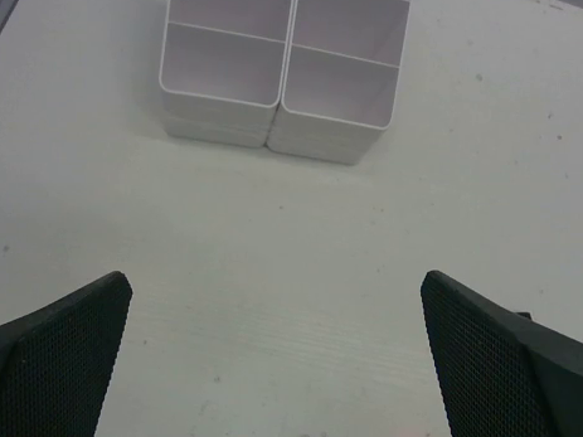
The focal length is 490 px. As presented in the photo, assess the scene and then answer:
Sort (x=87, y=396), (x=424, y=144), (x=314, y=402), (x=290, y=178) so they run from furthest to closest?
(x=424, y=144), (x=290, y=178), (x=314, y=402), (x=87, y=396)

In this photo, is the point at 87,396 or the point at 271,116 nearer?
the point at 87,396

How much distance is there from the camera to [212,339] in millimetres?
384

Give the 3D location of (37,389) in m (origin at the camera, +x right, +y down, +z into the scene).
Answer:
(-0.050, 0.034, 0.096)

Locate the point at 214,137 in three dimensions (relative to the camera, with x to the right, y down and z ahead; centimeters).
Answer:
(-6.8, -7.1, 43.8)

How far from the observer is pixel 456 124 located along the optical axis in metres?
0.508

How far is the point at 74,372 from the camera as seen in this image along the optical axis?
11.2cm

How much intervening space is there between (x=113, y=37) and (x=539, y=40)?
0.478 metres

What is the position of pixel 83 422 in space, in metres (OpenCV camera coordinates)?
(-0.049, 0.049, 0.116)

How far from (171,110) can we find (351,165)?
171 millimetres

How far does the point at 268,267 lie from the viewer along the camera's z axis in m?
0.414

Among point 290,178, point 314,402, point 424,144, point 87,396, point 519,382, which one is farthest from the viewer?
point 424,144

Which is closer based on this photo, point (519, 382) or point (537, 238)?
point (519, 382)

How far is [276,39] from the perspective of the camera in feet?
1.319

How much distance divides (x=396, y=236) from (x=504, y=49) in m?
0.282

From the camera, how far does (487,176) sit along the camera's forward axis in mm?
491

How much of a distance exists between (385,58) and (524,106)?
0.211 m

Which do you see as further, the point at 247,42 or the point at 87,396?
the point at 247,42

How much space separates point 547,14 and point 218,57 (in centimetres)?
44.0

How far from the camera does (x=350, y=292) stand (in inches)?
16.52

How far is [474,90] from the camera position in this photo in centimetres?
53.0

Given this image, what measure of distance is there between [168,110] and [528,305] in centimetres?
36.4

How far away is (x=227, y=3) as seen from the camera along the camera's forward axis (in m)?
0.400
